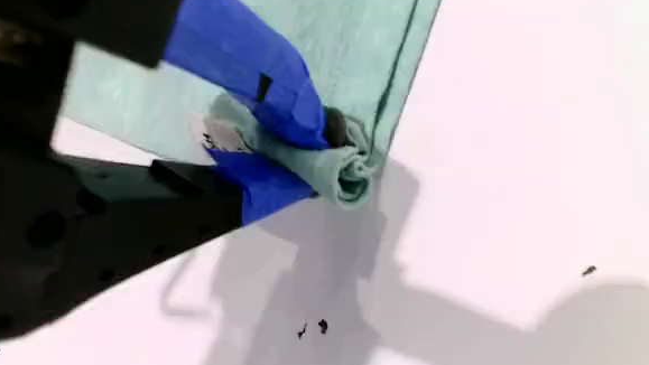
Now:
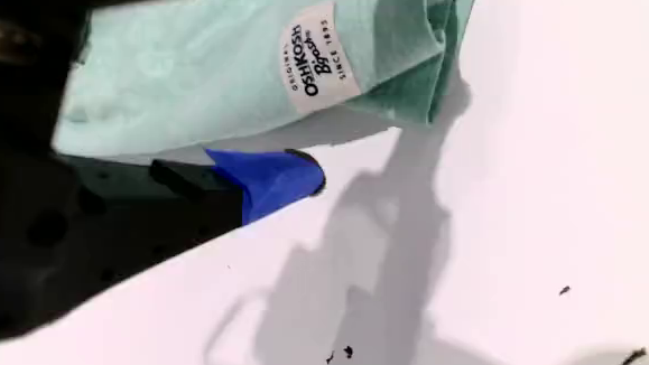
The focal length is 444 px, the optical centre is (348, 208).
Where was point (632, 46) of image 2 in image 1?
out of view
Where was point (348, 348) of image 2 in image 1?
[322, 322]
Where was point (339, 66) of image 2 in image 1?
moved
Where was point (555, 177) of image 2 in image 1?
[590, 131]
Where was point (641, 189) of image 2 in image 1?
out of view
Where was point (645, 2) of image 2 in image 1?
out of view
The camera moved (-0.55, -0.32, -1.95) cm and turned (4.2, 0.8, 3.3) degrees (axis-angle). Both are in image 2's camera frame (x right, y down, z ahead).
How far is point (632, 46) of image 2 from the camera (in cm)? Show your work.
Same point in image 1: out of view, so can't triangulate
Depth by eye ~ 8.8 cm
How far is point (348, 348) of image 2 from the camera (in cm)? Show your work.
Same point in image 1: (322, 322)
Lens distortion: small
Without the rotation = (322, 322) rotated by (-4.2, -0.8, -3.3) degrees = (323, 359)
Disparity in x = 323 - 348 = -25 px
Pixels from centre = 323 - 348 = -25 px
Depth = (focal length * move right - pixels from centre * move ahead) / disparity = (444 * (-0.55) - (-25) * (-1.95)) / (-25) = (-244.2 - 48.75) / (-25) = -292.95 / (-25) = 11.7 cm
